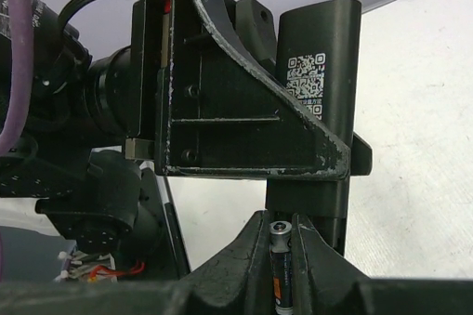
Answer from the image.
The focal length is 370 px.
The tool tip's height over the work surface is 25.6 centimeters.
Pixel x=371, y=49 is 0.0 centimeters above the work surface.
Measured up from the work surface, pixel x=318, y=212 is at 25.2 centimeters.
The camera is 39.2 centimeters above the work surface.
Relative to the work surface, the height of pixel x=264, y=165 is 26.1 centimeters.
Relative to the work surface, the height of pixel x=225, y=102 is 27.0 centimeters.
